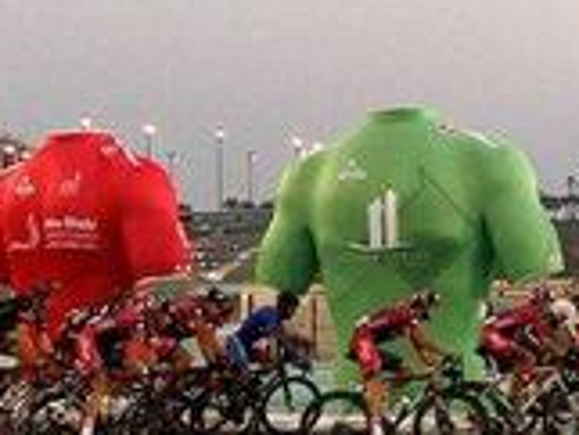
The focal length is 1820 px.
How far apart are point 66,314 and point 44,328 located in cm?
116

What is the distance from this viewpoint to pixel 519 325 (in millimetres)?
13965

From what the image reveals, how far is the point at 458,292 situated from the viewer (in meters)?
15.6

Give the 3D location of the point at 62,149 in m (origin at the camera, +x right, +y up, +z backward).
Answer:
(-2.08, 0.63, -17.45)

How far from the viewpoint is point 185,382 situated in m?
13.8

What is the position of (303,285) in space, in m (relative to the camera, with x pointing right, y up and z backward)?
(0.15, -0.62, -16.69)

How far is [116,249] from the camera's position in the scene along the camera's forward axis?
17128mm

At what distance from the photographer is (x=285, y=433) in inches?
589

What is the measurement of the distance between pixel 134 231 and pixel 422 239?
305 centimetres

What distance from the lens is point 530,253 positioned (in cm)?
1551

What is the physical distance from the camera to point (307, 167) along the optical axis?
16.5 meters

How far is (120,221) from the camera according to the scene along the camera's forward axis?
17098 millimetres

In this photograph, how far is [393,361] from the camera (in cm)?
1363

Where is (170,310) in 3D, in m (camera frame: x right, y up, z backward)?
(-0.92, -0.75, -14.70)

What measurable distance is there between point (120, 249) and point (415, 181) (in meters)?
3.21
